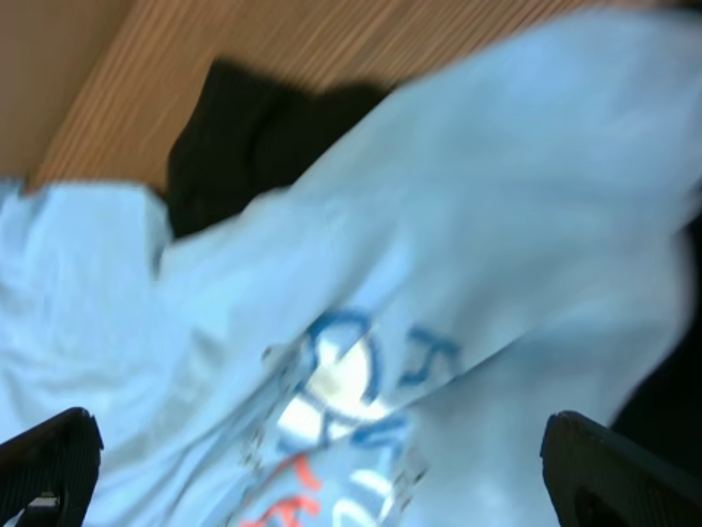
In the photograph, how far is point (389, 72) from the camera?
250 millimetres

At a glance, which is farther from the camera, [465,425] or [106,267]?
[106,267]

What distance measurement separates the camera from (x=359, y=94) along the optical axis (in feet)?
0.810

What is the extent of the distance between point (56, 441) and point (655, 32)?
219 mm

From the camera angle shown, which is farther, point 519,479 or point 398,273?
point 398,273

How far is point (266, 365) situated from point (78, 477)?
200mm

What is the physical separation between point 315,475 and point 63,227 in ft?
0.926

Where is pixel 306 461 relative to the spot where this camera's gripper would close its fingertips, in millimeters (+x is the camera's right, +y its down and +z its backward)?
(-21, 84, -188)

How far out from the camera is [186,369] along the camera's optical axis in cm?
32.2

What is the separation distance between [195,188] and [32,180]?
213mm

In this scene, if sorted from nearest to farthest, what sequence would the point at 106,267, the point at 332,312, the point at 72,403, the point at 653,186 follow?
the point at 653,186 → the point at 332,312 → the point at 106,267 → the point at 72,403

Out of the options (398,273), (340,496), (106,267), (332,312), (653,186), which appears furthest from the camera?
(106,267)

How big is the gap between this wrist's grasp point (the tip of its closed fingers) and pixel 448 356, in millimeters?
117

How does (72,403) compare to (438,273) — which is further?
(72,403)

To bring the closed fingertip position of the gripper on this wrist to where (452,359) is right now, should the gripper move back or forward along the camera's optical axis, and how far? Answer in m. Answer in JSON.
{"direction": "forward", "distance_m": 0.106}

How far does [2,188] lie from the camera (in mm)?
389

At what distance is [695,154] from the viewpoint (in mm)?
179

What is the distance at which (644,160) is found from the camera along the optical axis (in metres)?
0.183

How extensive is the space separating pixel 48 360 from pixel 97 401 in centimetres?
6.8

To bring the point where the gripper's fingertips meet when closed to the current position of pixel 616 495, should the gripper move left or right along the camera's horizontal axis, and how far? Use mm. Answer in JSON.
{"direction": "right", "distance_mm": 47}

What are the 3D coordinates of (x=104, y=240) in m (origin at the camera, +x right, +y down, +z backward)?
(-0.190, -0.018, -0.354)

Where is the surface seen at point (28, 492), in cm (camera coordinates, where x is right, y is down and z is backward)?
(-5.0, 3.6, -7.0)

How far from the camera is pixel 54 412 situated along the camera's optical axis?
392 mm

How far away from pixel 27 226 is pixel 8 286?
0.212 ft

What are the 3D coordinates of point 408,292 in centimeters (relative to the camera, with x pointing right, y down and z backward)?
(2.6, 1.3, -21.9)

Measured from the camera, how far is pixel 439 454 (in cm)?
20.7

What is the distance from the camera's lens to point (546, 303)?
195 mm
